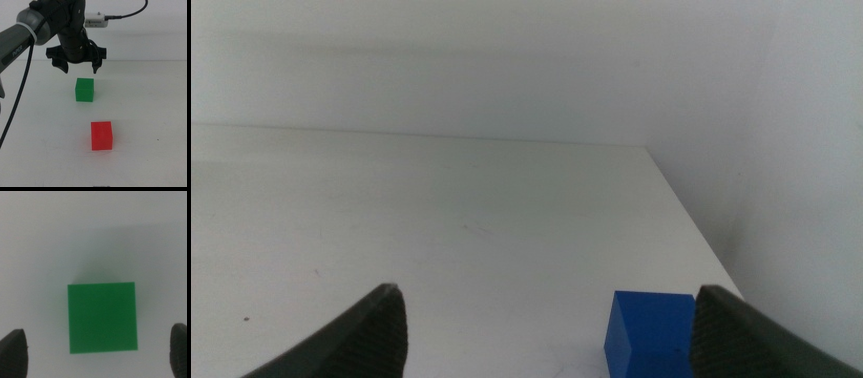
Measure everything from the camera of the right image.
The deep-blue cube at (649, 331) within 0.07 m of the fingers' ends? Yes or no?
no
